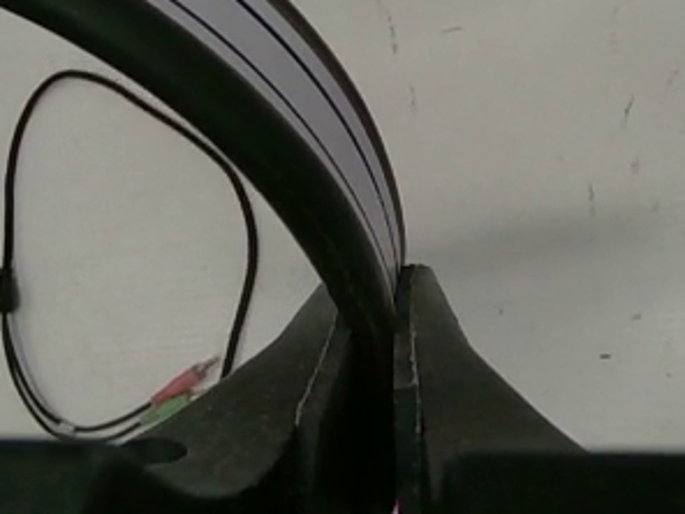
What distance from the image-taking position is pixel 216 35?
10.6 cm

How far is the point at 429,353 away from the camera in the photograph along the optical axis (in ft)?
0.34

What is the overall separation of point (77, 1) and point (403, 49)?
14.61 inches

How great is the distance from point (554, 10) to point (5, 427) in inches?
15.51

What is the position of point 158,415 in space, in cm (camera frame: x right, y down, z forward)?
(-9.7, 8.4, 50.3)

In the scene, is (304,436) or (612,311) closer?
(304,436)

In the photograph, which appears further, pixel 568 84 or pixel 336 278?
pixel 568 84

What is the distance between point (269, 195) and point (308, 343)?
18 mm

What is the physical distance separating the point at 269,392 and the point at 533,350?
331mm

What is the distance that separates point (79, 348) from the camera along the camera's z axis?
538 millimetres

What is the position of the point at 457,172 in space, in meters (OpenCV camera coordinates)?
(0.056, -0.041, 0.434)

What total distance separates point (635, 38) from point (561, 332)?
13.8cm

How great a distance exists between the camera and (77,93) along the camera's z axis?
22.00 inches

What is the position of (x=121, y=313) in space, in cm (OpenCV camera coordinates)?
(-12.3, 3.1, 52.5)

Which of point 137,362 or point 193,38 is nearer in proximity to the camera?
point 193,38

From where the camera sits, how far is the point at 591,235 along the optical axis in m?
0.40

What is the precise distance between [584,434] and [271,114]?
1.070ft

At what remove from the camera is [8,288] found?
1.852 ft

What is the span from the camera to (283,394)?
0.09 metres

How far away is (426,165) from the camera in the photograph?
443 mm

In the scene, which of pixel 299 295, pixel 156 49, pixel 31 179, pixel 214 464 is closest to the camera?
pixel 214 464

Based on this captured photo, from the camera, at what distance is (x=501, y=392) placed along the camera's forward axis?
0.09m

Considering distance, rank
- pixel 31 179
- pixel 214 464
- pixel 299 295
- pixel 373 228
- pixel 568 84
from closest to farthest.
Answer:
pixel 214 464, pixel 373 228, pixel 568 84, pixel 299 295, pixel 31 179
